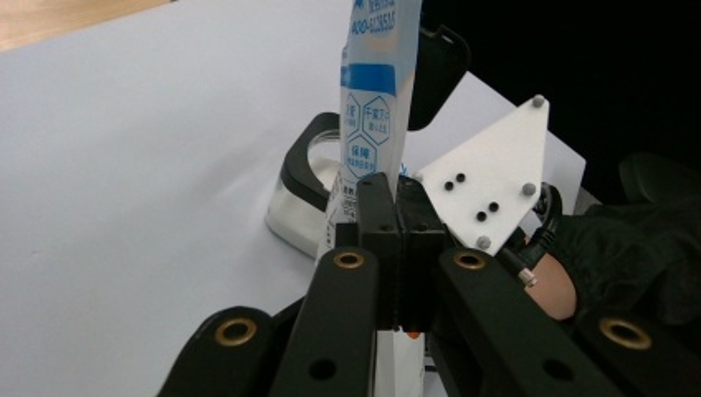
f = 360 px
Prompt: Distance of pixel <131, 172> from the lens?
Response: Depth: 0.271 metres.

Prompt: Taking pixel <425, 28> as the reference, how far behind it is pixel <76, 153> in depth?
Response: About 0.036 metres further away.

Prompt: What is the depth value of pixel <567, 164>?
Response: The camera is 0.493 metres from pixel <567, 164>.

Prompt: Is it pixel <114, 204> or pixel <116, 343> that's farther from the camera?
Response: Pixel <114, 204> is further away.

